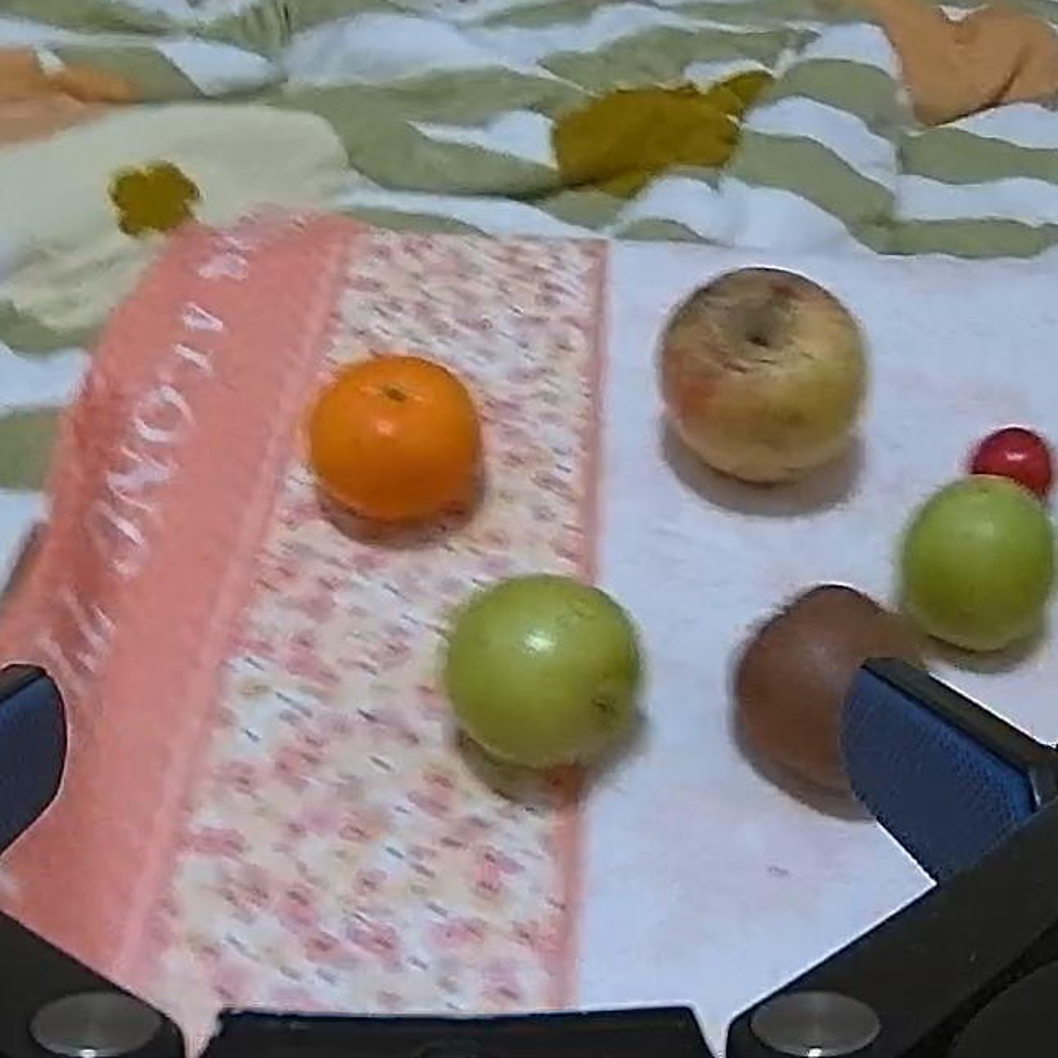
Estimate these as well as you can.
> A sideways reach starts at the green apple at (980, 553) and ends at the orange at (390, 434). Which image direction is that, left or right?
left
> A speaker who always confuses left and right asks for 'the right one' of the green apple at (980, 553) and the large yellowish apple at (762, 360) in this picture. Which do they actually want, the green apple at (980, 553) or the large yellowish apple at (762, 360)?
the large yellowish apple
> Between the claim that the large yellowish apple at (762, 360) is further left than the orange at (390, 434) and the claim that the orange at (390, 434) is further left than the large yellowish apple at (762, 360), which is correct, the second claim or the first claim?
the second claim
